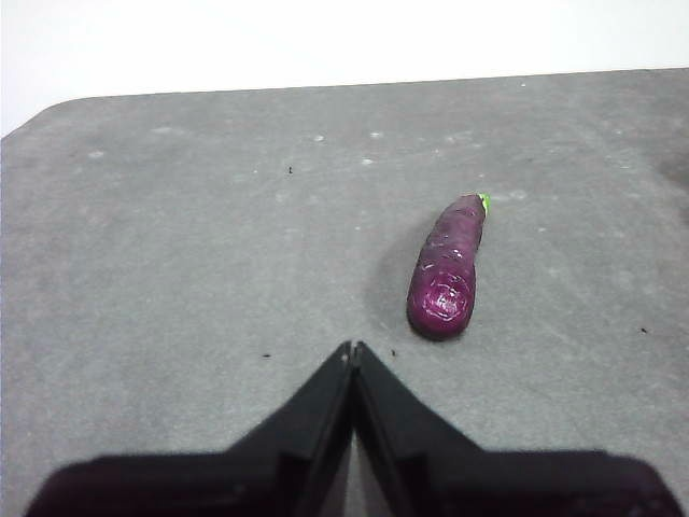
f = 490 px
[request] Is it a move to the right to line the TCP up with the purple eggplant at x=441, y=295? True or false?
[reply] True
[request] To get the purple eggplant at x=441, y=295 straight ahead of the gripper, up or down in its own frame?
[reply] down
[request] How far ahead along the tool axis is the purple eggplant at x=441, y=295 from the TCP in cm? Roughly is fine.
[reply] 13
